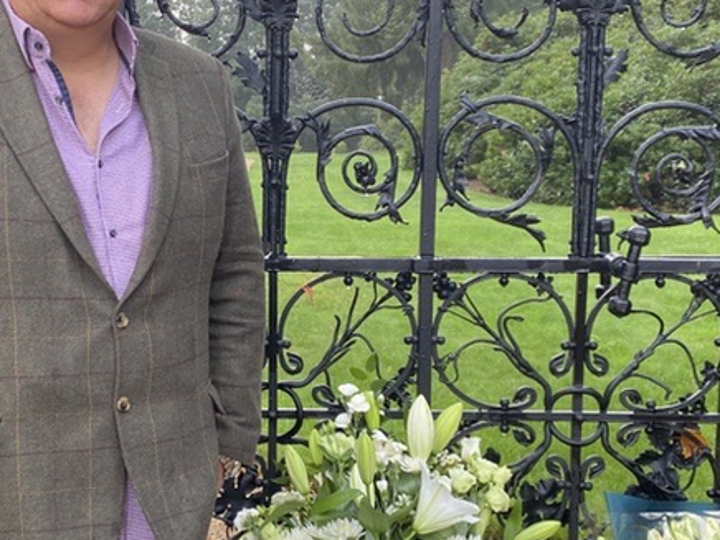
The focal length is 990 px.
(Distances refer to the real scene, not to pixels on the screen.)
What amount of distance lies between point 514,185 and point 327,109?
705 mm

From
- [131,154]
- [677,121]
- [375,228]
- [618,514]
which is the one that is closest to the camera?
[131,154]

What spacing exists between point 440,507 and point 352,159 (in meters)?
1.09

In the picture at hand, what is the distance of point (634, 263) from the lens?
264 cm

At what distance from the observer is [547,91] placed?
362 centimetres

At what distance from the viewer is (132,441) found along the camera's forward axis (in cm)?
155

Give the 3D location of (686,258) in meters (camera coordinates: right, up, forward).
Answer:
(0.84, 0.03, 2.73)

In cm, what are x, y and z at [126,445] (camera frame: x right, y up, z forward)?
(-37, -28, 155)

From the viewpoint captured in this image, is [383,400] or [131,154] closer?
[131,154]

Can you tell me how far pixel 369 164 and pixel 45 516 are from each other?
1354mm

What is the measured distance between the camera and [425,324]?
8.67 feet

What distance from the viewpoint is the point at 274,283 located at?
8.53ft

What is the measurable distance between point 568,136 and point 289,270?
2.59ft

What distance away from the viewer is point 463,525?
176 cm

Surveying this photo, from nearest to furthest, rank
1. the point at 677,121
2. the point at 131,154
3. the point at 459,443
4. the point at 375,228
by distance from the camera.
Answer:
the point at 131,154, the point at 459,443, the point at 677,121, the point at 375,228

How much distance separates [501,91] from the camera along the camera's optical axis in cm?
325

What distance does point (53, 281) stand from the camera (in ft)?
4.87

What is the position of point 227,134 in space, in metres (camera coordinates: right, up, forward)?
(-0.24, 0.24, 1.74)

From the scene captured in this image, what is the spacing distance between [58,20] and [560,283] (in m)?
5.40

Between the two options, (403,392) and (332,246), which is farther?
(332,246)

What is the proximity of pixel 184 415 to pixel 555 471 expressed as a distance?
1.46 m

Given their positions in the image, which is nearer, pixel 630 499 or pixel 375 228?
pixel 630 499

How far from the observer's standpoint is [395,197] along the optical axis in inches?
105
